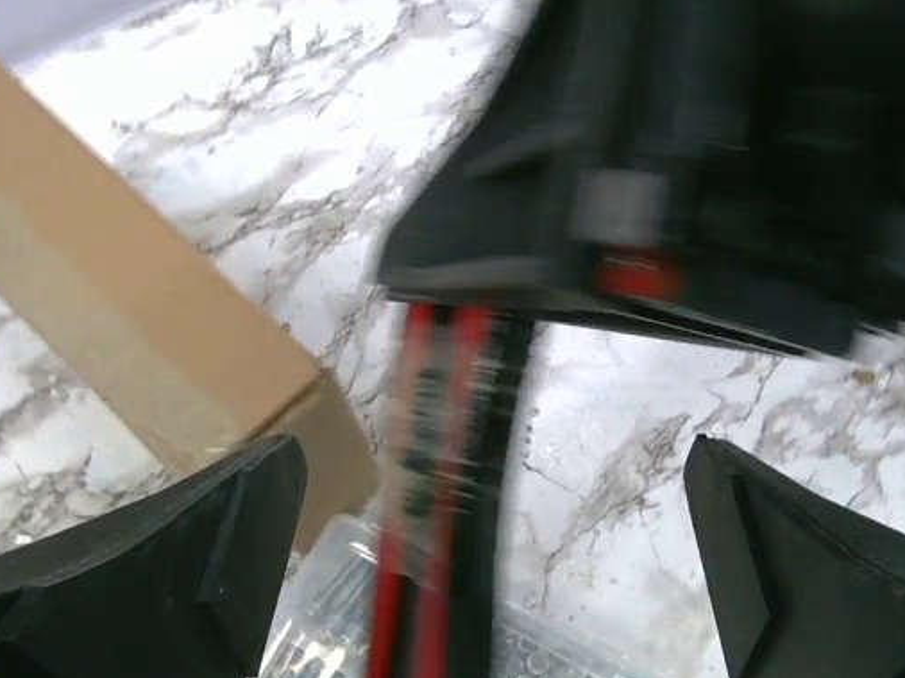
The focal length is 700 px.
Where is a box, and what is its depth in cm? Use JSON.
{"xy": [185, 358], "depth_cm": 24.4}
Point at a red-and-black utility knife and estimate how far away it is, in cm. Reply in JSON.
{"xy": [462, 362], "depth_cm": 14.9}
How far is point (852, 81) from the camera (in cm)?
8.5
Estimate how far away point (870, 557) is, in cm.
8.3
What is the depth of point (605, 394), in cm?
45.5
